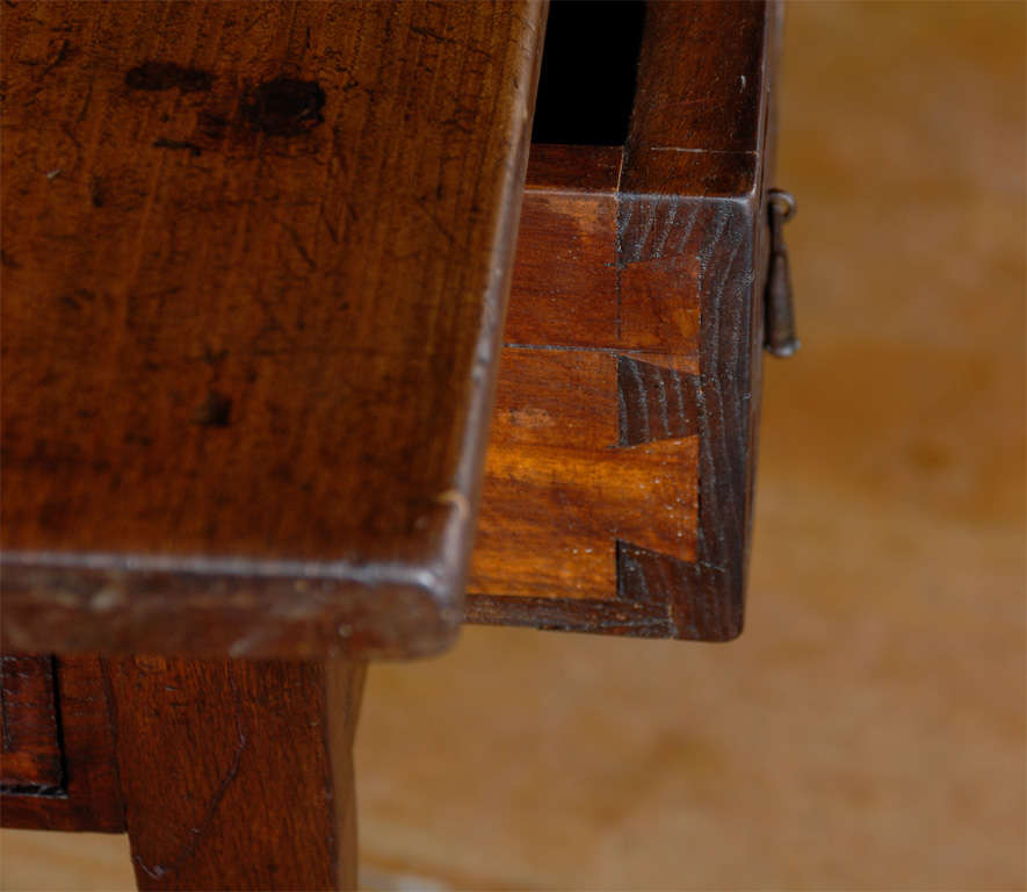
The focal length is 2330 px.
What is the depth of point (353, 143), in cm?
61.4
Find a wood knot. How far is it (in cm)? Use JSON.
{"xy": [284, 107], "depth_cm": 62.4}
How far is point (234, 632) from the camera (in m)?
0.554
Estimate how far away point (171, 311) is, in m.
0.575
